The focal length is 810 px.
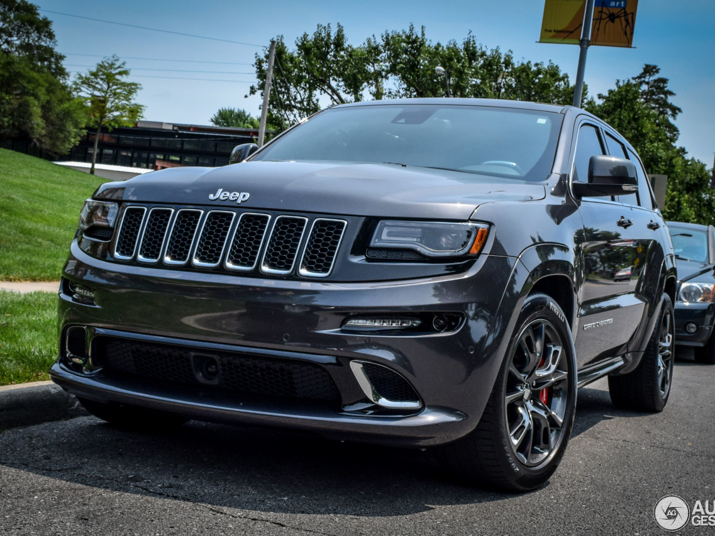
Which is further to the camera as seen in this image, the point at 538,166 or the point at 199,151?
the point at 199,151

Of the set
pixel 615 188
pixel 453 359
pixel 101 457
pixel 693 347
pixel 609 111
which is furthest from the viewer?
pixel 609 111

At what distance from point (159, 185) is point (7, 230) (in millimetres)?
12179

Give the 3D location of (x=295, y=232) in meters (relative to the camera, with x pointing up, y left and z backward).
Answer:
(0.14, 0.24, -3.10)

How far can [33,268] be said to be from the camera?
10.6m

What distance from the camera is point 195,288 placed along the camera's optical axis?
3.10 metres

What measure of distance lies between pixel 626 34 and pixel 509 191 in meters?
13.8

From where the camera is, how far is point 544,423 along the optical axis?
12.0 ft

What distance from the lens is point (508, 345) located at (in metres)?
3.22

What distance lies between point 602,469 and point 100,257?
8.70 ft

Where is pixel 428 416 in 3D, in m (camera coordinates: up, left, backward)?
(-0.55, -0.26, -3.01)

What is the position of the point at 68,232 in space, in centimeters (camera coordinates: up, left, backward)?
(73, 592, -1645)

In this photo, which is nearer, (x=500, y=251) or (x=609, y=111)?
(x=500, y=251)

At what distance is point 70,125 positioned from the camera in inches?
2344

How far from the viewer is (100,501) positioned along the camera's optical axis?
2990 millimetres

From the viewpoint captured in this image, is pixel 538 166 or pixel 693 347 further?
pixel 693 347

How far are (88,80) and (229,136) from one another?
2578cm

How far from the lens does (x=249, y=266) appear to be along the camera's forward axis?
10.2 ft

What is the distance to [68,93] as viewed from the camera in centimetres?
6285

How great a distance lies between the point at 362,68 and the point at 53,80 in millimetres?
31483

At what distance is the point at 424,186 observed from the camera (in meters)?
3.33

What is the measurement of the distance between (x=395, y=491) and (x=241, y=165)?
5.32 ft

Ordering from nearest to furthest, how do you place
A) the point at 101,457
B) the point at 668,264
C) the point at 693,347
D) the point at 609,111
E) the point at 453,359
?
1. the point at 453,359
2. the point at 101,457
3. the point at 668,264
4. the point at 693,347
5. the point at 609,111
